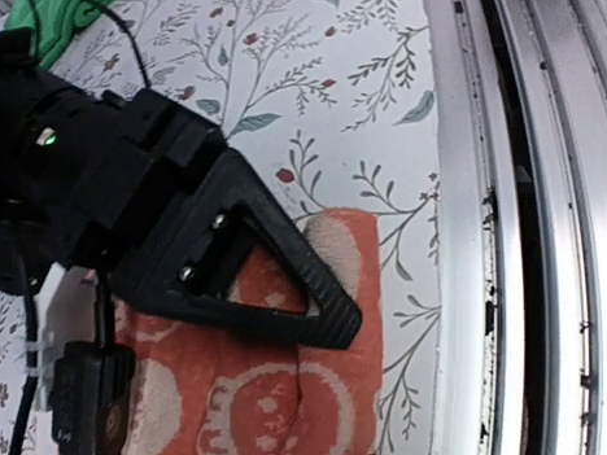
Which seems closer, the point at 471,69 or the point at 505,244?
the point at 505,244

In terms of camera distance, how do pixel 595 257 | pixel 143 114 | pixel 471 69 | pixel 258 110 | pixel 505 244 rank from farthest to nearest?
pixel 258 110 > pixel 471 69 > pixel 505 244 > pixel 595 257 > pixel 143 114

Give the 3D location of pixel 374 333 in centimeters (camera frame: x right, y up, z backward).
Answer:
(2.7, -4.0, -16.1)

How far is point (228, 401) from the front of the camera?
16.4 centimetres

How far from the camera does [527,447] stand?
0.514 ft

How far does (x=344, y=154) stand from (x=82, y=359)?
0.498ft

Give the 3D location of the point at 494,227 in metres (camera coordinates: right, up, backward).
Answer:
(0.089, 0.001, -0.193)

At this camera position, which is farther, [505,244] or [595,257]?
[505,244]

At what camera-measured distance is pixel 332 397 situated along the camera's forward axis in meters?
0.146

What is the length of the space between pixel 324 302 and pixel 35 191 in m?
0.123

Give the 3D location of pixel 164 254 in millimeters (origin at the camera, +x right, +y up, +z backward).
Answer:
(-47, -9, -144)

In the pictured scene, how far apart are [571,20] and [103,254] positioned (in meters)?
0.262

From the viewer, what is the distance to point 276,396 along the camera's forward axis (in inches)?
6.32

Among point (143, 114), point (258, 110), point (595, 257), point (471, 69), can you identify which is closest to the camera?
point (143, 114)

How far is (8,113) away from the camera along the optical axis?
15.4 cm

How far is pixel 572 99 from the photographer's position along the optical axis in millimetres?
186

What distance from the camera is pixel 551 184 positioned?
175 mm

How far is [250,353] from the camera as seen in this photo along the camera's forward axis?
174 mm

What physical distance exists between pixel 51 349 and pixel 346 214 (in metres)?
0.131

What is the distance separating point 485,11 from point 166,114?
0.676ft

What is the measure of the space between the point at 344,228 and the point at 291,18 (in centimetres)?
17.2

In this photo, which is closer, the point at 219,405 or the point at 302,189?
the point at 219,405

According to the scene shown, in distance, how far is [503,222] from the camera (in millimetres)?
195
